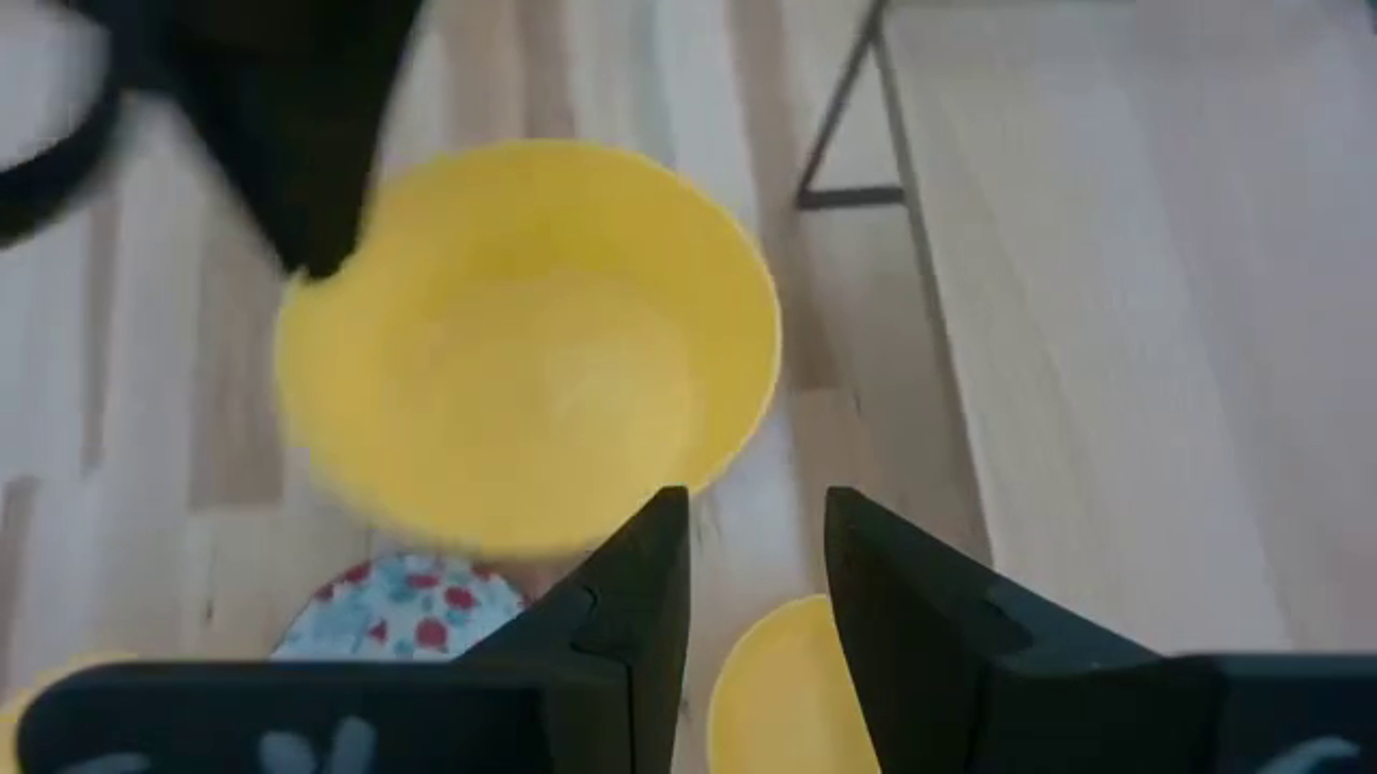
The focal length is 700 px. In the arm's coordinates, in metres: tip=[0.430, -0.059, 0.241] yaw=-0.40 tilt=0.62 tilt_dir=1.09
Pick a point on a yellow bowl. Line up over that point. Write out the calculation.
Yellow bowl: pixel (528, 355)
Going straight down, the gripper lands at: (682, 555)
Gap right in the image ~ -0.051 m
Gap up in the image ~ 0.050 m
Image right, in the arm's axes = (cos(yaw), sin(yaw)) = (cos(-0.40), sin(-0.40)) = (0.921, -0.389)
Image up, in the arm's axes = (-sin(yaw), cos(yaw)) = (0.389, 0.921)
Move = gap right * image right + gap up * image up = -0.051 * (0.921, -0.389) + 0.050 * (0.389, 0.921) = (-0.028, 0.066) m
New position = tip + move = (0.430, -0.059) + (-0.028, 0.066) = (0.402, 0.007) m
Distance to move = sqrt((-0.028)**2 + 0.066**2) = 0.072 m
Lined up already (within 0.02 m)? 0.072 >= 0.02, so no
